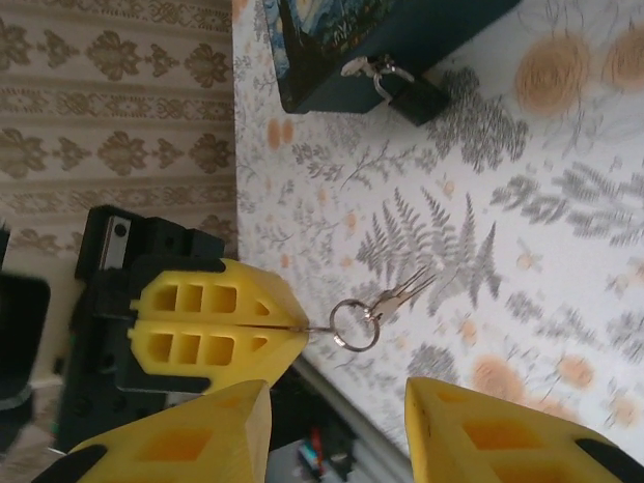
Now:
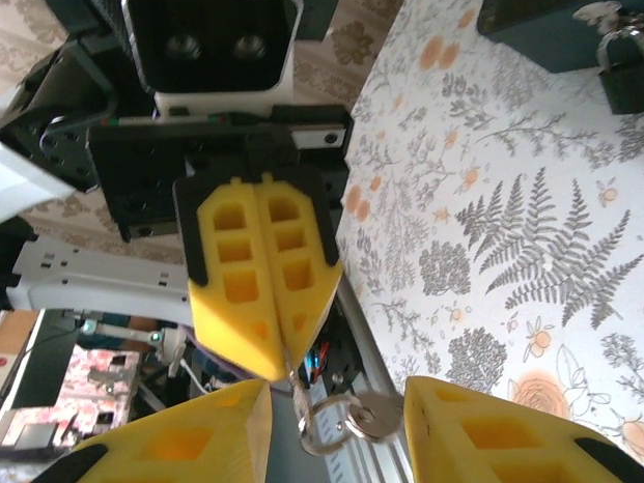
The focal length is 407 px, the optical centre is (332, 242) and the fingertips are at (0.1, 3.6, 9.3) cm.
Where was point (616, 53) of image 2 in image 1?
[389, 85]
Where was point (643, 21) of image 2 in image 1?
[391, 58]
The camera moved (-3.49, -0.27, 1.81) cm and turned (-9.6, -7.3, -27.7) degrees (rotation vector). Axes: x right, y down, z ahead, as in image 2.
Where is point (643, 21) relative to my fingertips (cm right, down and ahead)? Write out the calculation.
In image 1: (391, 58)
Lens distortion: small
Without the rotation = (391, 58) rotated by (9.6, 7.3, 27.7) degrees = (560, 31)
Disparity in x = 560 − 643 = -83 px
Pixels from centre = 560 − 332 = 228 px
Depth = (focal length × move right − pixels from centre × move ahead) ÷ disparity = (407 × (-3.49) − 228 × 1.81) ÷ (-83) = (-1420.43 − 412.68) ÷ (-83) = -1833.11 ÷ (-83) = 22.1 cm
Right of the camera ≈ 17.1 cm
Down from the camera ≈ -12.2 cm
From the fingertips = (right, down, depth) − fingertips = (17.1, -12.2, 22.1) − (0.1, 3.6, 9.3) = (17.0, -15.8, 12.8) cm
Between the fingers? no
